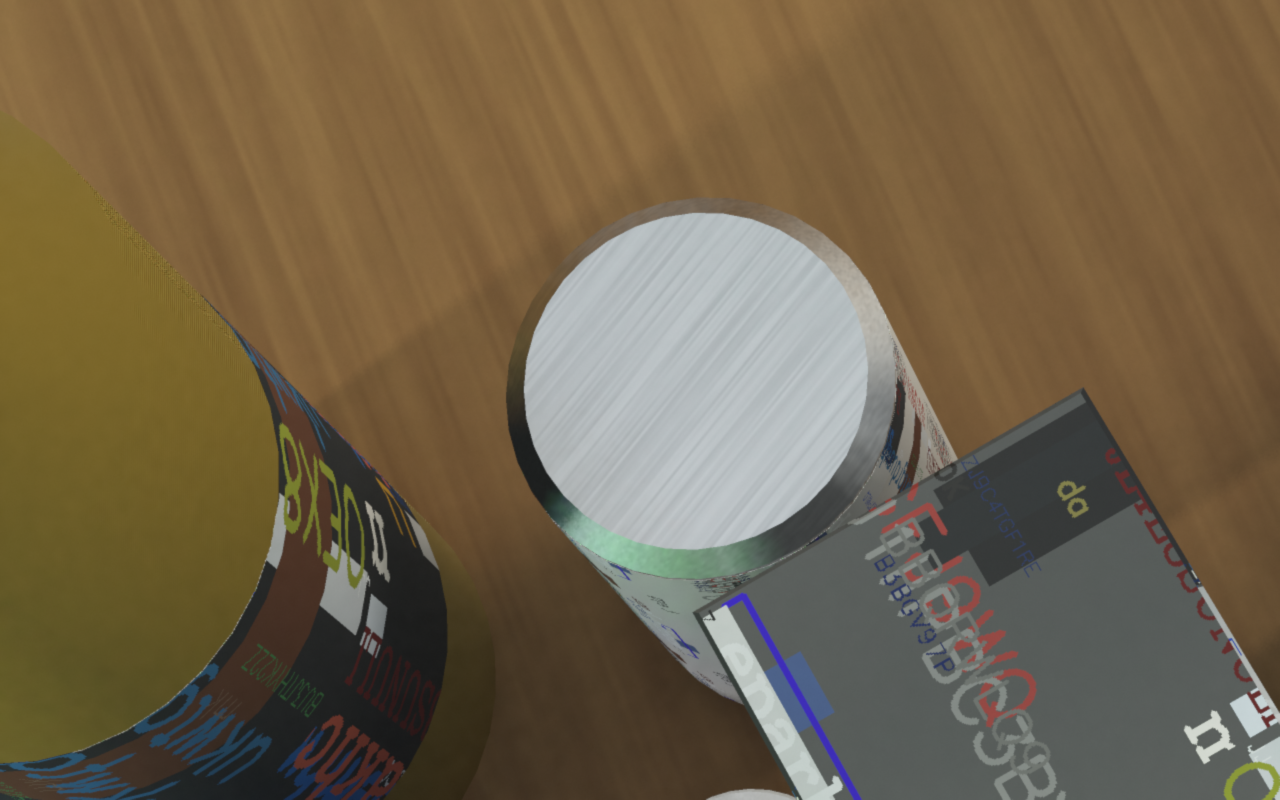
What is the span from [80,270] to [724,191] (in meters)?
0.261

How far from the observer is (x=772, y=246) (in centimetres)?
74.4

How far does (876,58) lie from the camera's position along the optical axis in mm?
879

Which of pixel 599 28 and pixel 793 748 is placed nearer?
pixel 793 748

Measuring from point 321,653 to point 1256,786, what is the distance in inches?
7.78

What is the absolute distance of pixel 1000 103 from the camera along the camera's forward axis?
0.872 meters

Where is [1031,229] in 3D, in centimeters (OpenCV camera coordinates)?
(7.6, -3.3, 86.4)

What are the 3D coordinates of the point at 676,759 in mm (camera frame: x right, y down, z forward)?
(7, 68, 850)

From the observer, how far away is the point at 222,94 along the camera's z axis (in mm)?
905

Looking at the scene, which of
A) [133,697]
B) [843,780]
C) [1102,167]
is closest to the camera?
[843,780]

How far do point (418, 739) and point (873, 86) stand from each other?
0.163 metres

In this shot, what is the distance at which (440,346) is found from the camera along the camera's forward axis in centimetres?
88.1

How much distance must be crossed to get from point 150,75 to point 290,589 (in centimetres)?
21.1

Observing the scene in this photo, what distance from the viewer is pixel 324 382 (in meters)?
0.884

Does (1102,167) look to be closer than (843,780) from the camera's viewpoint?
No

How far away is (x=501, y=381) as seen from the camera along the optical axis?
2.876ft

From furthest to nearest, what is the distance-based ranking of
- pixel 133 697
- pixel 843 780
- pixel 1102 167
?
1. pixel 1102 167
2. pixel 133 697
3. pixel 843 780

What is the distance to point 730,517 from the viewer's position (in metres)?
0.733

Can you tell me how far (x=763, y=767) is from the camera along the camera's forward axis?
84.6cm

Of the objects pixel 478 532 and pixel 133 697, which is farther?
pixel 478 532

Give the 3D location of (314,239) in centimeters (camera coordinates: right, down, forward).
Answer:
(-6.5, -3.2, 89.2)

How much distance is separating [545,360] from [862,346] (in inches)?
2.10

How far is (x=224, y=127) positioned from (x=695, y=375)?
0.194m
